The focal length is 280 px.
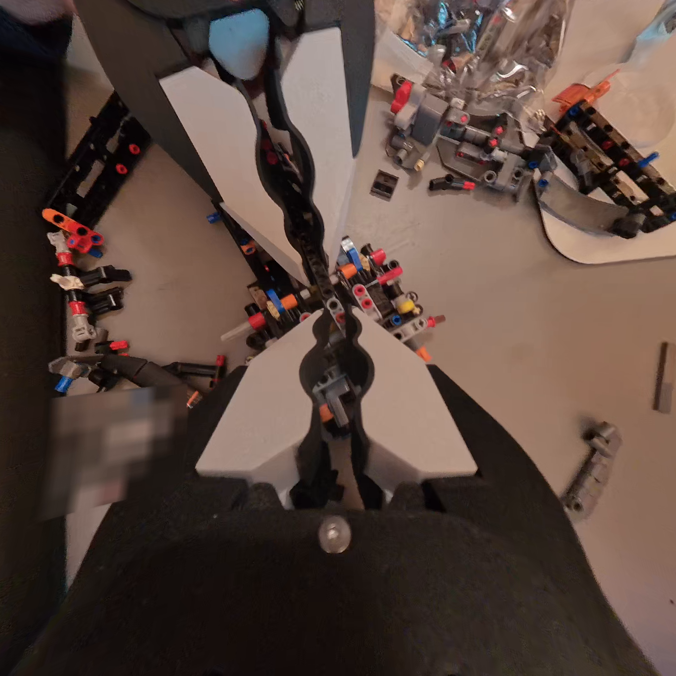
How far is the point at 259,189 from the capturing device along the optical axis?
12.3cm

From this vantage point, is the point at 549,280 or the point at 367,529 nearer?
the point at 367,529

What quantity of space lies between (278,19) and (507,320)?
0.192 meters

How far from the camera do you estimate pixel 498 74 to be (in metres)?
0.190

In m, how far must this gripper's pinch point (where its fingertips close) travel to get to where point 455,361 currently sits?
0.090

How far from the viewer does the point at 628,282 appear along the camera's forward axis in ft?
0.662

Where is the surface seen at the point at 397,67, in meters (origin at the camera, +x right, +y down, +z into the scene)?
(0.043, -0.193, 0.202)

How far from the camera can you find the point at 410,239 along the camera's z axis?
0.199m

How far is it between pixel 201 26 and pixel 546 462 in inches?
10.43

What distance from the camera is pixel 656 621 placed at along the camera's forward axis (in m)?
0.168

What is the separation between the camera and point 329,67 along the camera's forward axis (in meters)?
0.105

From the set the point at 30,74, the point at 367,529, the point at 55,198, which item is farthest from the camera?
the point at 30,74

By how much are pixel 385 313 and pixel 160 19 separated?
0.136 metres

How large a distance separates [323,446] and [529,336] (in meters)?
0.155

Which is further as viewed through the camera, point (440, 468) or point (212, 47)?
point (212, 47)

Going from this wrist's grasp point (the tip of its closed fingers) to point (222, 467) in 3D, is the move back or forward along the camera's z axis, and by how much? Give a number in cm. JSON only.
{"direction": "back", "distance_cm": 8.9}

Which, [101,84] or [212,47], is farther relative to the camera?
[101,84]

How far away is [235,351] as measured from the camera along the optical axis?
0.594ft

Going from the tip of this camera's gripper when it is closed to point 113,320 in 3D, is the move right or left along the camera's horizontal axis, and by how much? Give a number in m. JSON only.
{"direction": "left", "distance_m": 0.142}

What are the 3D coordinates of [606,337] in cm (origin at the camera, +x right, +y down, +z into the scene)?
(18.4, 0.0, 19.5)

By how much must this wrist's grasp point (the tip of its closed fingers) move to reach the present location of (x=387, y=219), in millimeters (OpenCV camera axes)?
(35, -69, 48)

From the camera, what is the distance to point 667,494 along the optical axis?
180mm

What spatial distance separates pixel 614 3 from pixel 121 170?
41.2cm

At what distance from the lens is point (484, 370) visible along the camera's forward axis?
18.7 cm

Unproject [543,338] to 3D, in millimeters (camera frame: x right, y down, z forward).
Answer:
(140, 0, 193)

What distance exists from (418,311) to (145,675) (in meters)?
0.154

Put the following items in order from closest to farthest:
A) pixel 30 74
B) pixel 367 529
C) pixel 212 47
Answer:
pixel 367 529 < pixel 212 47 < pixel 30 74
